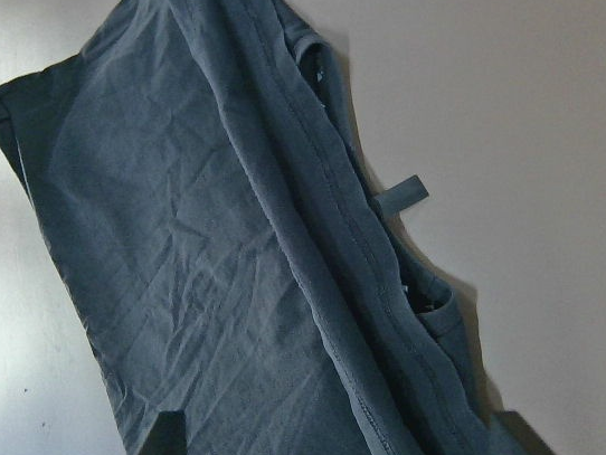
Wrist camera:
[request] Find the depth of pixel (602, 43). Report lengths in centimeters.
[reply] 27.3 cm.
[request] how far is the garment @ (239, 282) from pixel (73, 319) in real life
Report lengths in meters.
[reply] 0.269 m.
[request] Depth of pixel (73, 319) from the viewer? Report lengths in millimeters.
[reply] 567 mm.
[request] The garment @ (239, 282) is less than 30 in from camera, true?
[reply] Yes.
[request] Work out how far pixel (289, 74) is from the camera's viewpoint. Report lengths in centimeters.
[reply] 36.6 cm.
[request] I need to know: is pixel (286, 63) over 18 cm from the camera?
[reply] Yes.
